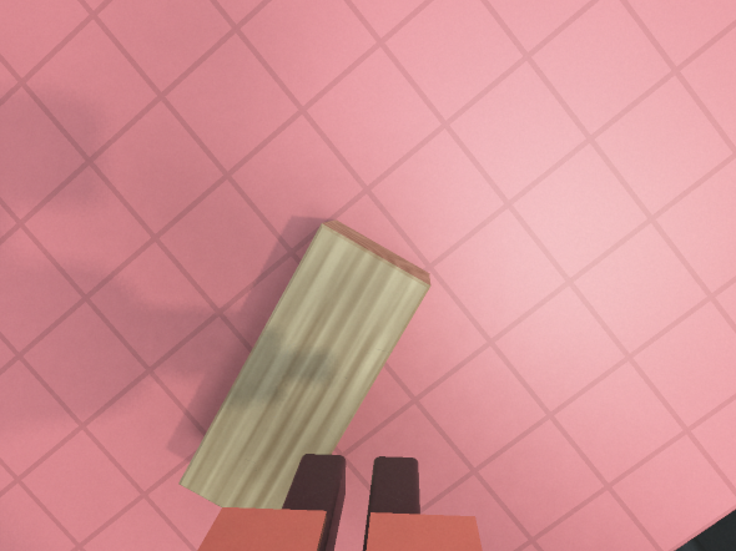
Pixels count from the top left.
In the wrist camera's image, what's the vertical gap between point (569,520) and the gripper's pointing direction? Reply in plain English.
The TCP, moving up or down in the tool frame to center on point (569,520), needs to go 11.2cm down.
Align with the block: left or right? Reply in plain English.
Aligning the TCP with the block requires a shift to the left.
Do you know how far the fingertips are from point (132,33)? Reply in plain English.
The Euclidean distance from the gripper fingertips to point (132,33) is 26.1cm.
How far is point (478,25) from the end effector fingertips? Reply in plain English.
The separation between the fingertips and point (478,25) measures 22.9cm.
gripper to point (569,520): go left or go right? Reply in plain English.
To line up with point (569,520), the gripper must shift right.
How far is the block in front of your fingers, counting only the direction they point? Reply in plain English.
The remaining forward travel before the fingers are even with the block is 11.4cm.
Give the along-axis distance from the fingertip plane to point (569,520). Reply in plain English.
The axial distance from the jaws to point (569,520) is 15.5cm.
